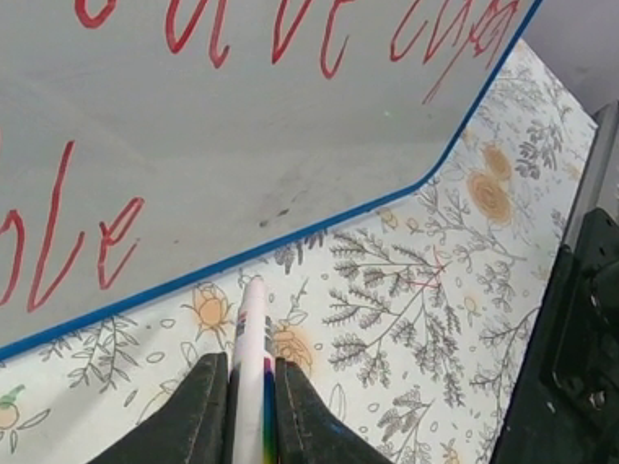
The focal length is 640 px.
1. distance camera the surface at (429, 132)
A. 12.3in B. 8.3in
A
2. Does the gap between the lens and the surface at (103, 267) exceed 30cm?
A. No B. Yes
A
